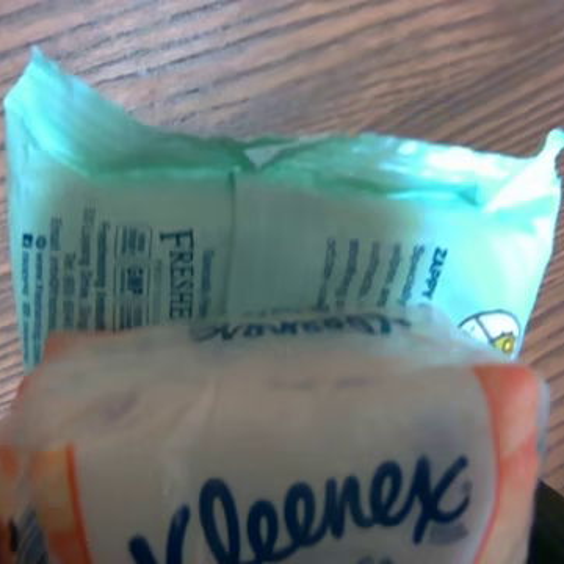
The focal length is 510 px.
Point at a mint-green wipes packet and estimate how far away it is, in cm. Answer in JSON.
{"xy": [177, 226], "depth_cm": 15.2}
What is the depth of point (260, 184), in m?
0.162
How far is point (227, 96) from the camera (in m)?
0.163
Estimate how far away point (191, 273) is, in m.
0.149
